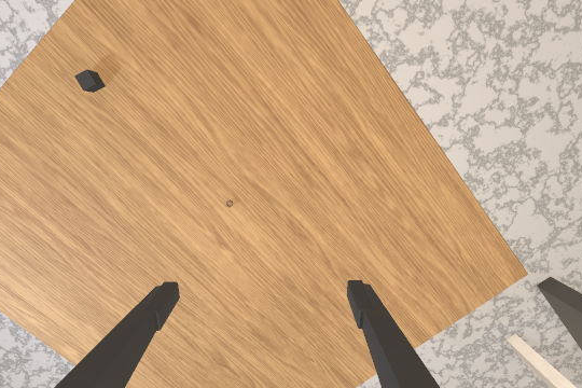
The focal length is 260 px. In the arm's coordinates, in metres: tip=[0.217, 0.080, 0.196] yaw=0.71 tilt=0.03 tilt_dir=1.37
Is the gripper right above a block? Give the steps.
Block: at (89, 81)
Going straight down, the gripper lands at: (275, 170)
Gap right in the image ≈ -0.236 m
Gap up in the image ≈ 0.123 m
Image right, in the arm's axes = (cos(yaw), sin(yaw)) = (cos(0.71), sin(0.71)) = (0.758, 0.652)
Image up, in the arm's axes = (-sin(yaw), cos(yaw)) = (-0.652, 0.758)
Move = gap right × image right + gap up × image up = -0.236 × (0.758, 0.652) + 0.123 × (-0.652, 0.758) = (-0.259, -0.061) m
New position = tip + move = (0.217, 0.080) + (-0.259, -0.061) = (-0.042, 0.019) m
Distance to move = √((-0.259)² + (-0.061)²) = 0.266 m
Lined up (within 0.02 m)? 0.266 ≥ 0.02, so no
